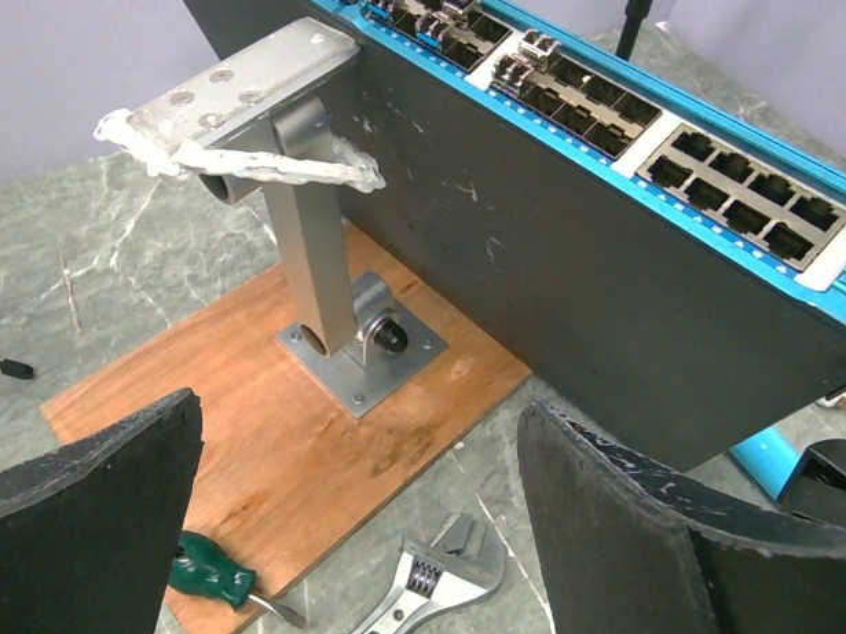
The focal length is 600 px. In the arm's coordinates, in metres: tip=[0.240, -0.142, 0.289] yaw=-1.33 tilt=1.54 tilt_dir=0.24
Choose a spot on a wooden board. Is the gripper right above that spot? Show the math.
Wooden board: at (306, 466)
Spot straight below the gripper: (349, 632)
Gap right in the image ≈ -0.035 m
Gap up in the image ≈ 0.103 m
Image right, in the arm's axes = (cos(yaw), sin(yaw)) = (cos(-1.33), sin(-1.33)) = (0.238, -0.971)
Image up, in the arm's axes = (-sin(yaw), cos(yaw)) = (0.971, 0.238)
Move = gap right × image right + gap up × image up = -0.035 × (0.238, -0.971) + 0.103 × (0.971, 0.238) = (0.092, 0.058) m
Target = tip + move = (0.240, -0.142) + (0.092, 0.058) = (0.332, -0.084) m
Length of the move = √(0.092² + 0.058²) = 0.109 m
Lined up (within 0.02 m)? 0.109 ≥ 0.02, so no
